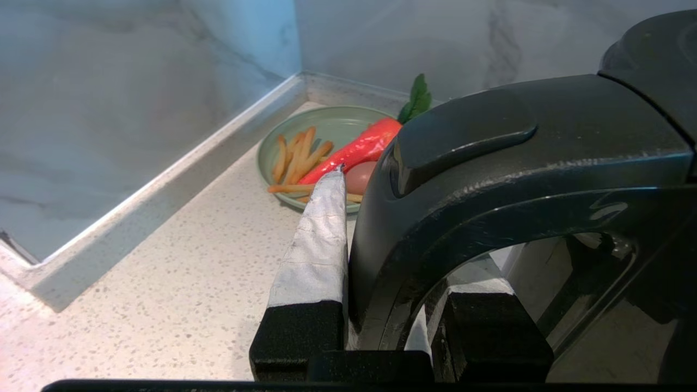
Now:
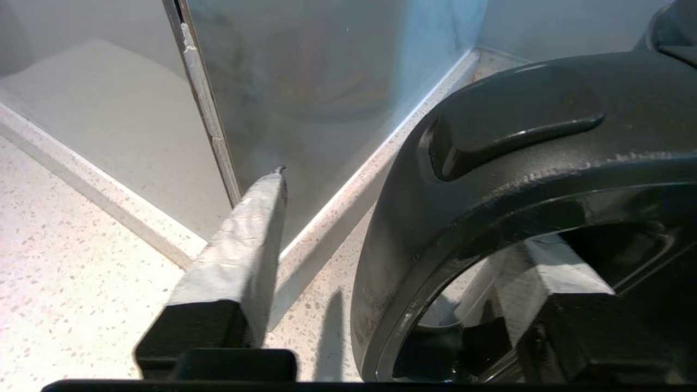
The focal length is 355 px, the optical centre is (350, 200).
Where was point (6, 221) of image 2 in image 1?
out of view
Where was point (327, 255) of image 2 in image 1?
[121, 250]
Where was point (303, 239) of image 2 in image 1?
[83, 237]
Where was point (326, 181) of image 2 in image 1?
[101, 191]
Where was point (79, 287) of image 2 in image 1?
out of view
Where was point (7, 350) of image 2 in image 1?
out of view
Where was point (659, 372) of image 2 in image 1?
on the gripper
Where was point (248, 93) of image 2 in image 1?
out of view
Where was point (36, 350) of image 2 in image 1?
out of view
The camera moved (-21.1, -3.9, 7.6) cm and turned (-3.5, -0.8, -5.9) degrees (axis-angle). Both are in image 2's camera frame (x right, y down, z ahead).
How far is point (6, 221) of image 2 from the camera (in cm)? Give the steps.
In image 1: out of view, so can't triangulate
Estimated depth ≈ 29.8 cm
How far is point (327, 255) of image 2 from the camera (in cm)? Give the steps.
In image 1: (121, 250)
Lens distortion: small
Without the rotation = (121, 250) rotated by (3.5, 0.8, 5.9) degrees = (126, 205)
Parallax in x = 126 − 327 = -201 px
Pixels from centre = 126 − 350 = -224 px
Depth = (focal length × move right − pixels from centre × move ahead) ÷ parallax = (355 × (-21.1) − (-224) × 7.6) ÷ (-201) = (-7490.5 − (-1702.4)) ÷ (-201) = -5788.1 ÷ (-201) = 28.8 cm
